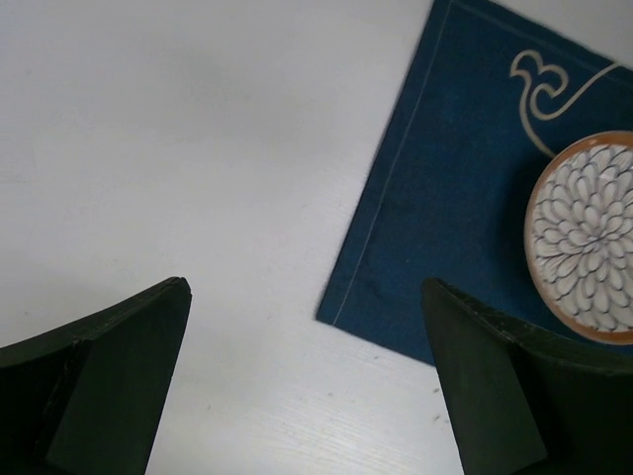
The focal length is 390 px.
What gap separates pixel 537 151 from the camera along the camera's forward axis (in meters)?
0.397

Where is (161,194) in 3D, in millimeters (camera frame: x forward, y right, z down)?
(356, -145, -45)

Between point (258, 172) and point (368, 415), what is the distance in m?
0.256

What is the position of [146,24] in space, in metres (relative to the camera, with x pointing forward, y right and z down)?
(0.357, -0.161, -0.204)

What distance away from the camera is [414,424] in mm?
379

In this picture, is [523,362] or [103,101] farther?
[103,101]

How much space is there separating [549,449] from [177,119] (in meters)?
0.370

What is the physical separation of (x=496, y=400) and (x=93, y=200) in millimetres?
365

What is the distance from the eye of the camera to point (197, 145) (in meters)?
0.360

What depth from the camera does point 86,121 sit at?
34.9 cm

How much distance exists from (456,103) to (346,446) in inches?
14.01

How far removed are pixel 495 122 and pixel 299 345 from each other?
0.298m

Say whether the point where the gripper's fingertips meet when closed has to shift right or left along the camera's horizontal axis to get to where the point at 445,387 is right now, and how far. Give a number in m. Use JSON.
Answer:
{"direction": "right", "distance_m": 0.047}

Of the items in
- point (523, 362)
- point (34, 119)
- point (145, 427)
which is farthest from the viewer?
point (34, 119)

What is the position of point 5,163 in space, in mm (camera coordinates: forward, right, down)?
(341, -279, -71)

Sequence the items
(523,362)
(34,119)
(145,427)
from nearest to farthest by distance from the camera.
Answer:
(523,362) < (145,427) < (34,119)

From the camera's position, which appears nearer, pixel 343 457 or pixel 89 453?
pixel 89 453

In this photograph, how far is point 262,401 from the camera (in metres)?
0.363

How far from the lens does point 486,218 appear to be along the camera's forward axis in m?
0.389

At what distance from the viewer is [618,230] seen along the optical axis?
39.9 centimetres

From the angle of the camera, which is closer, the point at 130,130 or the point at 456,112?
the point at 130,130

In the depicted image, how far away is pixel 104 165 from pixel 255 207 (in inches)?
5.58

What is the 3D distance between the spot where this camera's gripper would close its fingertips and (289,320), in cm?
22.6

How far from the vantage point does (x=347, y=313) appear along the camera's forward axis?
37.2 cm

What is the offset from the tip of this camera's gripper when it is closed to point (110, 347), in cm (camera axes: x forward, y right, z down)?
(-5.7, -4.5, 0.9)

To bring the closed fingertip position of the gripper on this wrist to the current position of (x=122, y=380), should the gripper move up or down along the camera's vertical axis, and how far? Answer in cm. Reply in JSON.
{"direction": "down", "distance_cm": 1.9}

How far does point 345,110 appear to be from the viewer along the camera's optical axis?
376 mm
